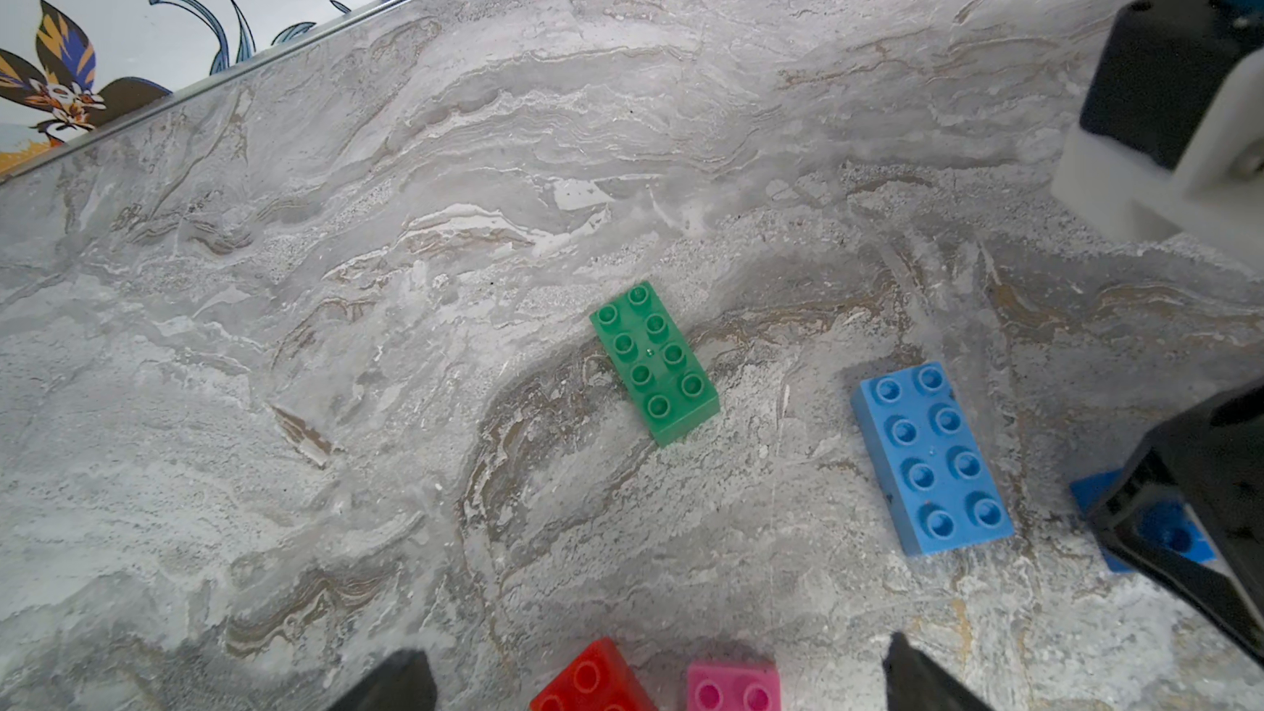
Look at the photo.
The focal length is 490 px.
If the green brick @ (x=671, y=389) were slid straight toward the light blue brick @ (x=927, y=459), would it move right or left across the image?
right
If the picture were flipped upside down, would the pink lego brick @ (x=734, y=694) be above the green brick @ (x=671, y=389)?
yes
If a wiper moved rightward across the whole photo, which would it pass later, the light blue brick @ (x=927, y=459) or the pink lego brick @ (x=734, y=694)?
the light blue brick
